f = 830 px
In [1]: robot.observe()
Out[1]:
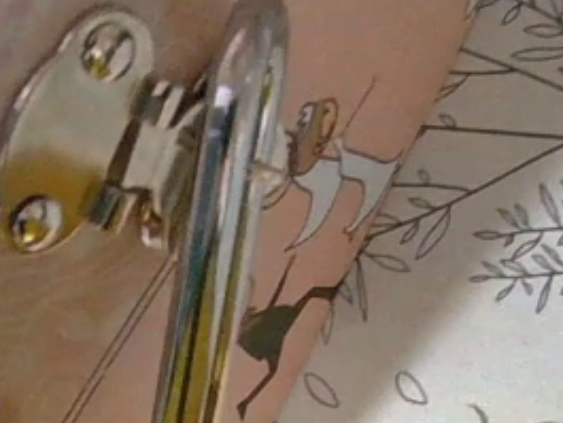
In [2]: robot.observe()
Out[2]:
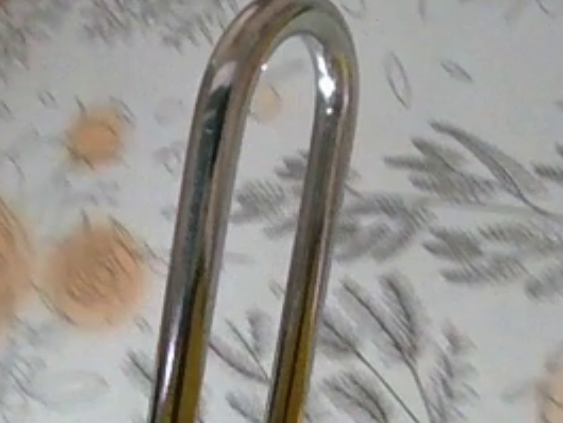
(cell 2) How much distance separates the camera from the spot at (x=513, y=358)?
188 mm
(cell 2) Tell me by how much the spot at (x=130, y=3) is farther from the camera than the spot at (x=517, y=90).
34 mm
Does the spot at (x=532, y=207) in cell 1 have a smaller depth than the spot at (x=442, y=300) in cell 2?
yep
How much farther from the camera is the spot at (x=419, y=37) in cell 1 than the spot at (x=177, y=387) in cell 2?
41 mm
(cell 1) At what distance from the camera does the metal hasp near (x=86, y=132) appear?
69 mm
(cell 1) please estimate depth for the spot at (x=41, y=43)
63 mm
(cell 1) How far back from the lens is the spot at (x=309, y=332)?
138 mm
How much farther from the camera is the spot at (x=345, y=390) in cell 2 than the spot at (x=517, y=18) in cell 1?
68 mm
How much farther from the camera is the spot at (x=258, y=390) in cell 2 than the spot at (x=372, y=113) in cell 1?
89 mm
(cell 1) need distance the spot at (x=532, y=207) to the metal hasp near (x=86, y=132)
78 mm
